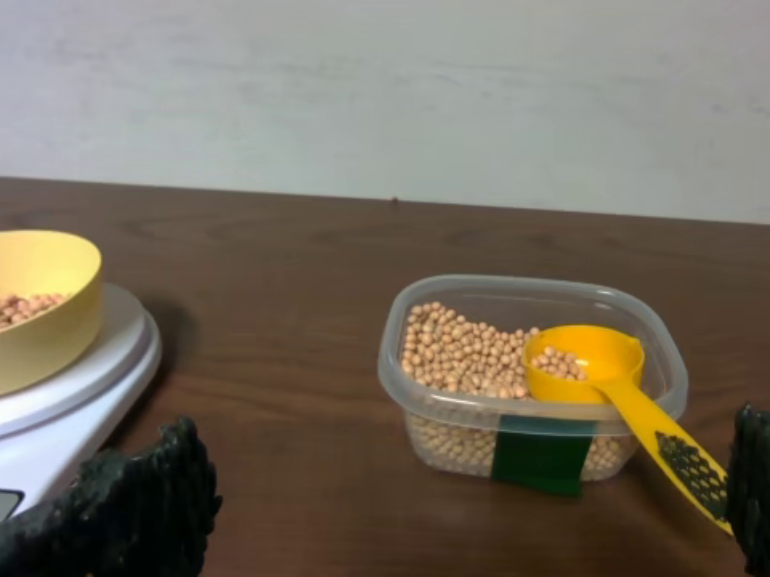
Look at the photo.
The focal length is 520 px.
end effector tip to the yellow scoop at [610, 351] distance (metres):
0.220
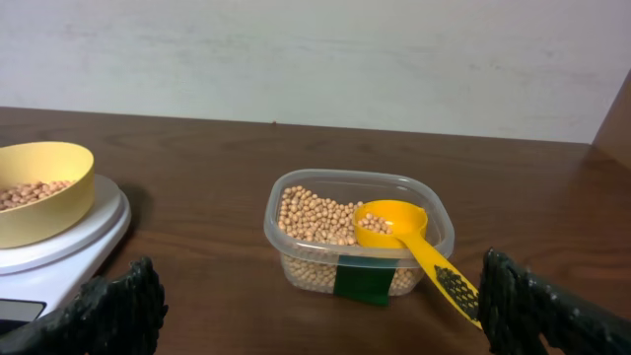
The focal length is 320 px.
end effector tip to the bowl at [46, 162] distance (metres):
0.352
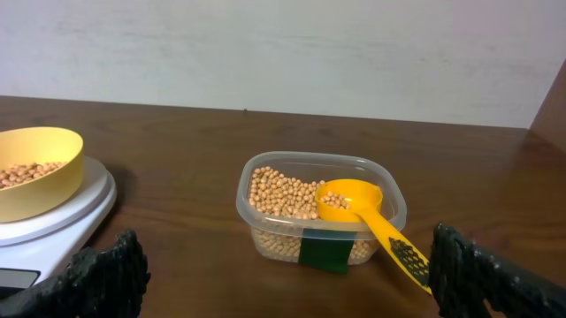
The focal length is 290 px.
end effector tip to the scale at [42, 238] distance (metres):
0.283
